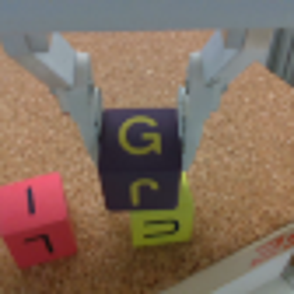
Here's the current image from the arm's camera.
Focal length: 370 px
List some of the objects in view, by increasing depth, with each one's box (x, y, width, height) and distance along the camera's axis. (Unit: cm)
red block: [0, 172, 77, 98]; 20.0 cm
yellow block: [130, 172, 62, 73]; 20.6 cm

